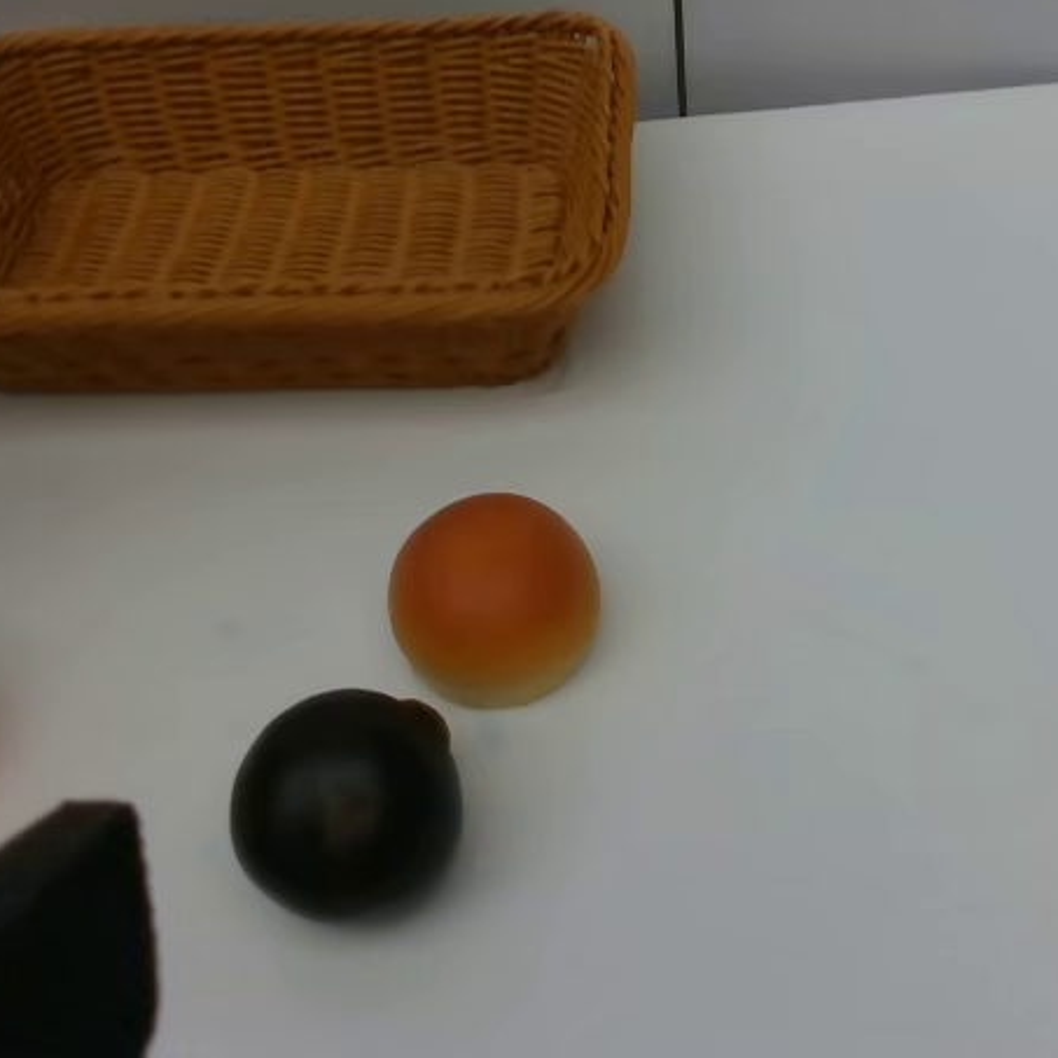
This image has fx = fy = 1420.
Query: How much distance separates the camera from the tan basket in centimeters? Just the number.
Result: 64.9
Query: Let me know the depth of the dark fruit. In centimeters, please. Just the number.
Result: 37.0
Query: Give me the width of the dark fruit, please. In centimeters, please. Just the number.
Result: 6.1
